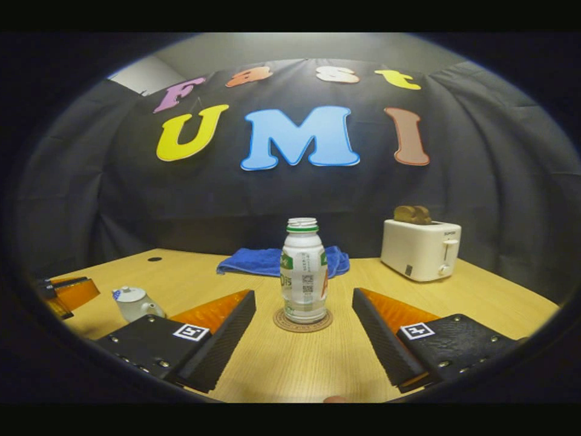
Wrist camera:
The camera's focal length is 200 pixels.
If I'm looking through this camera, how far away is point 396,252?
Estimated at 43.3 cm.
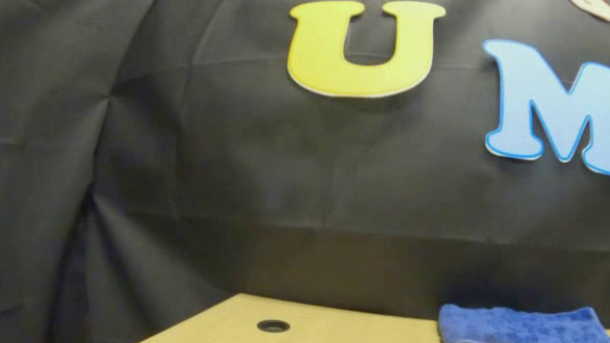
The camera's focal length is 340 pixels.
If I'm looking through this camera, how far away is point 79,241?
Estimated at 72.7 cm.
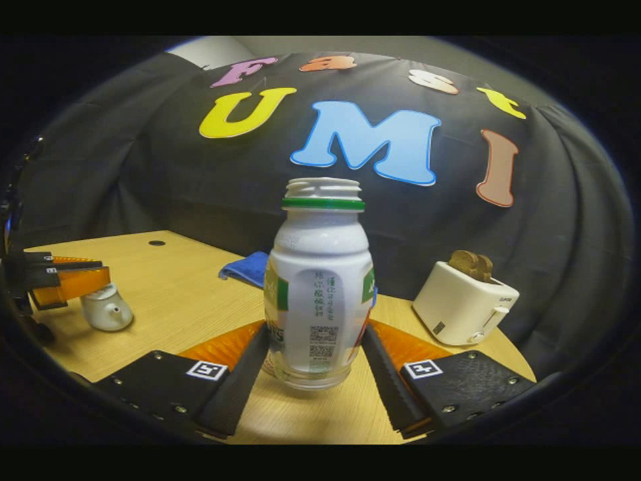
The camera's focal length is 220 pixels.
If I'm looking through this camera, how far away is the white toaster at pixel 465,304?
Estimated at 29.0 cm.
